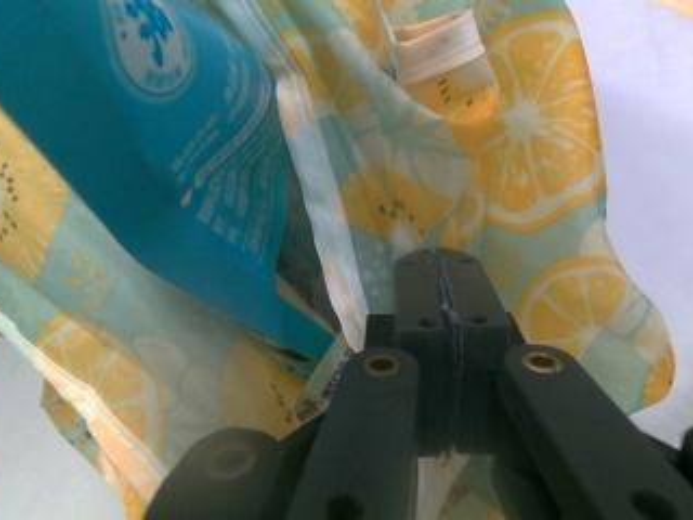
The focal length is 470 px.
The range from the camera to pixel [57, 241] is 9.4cm.
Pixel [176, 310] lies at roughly 9.3cm from the camera.
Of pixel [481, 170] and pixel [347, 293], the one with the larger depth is pixel [481, 170].
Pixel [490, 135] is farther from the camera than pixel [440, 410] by 5.7cm.
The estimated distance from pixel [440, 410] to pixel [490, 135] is 8.9cm.
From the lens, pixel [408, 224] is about 12.3cm away.
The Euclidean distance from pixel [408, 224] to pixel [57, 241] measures 7.7cm.
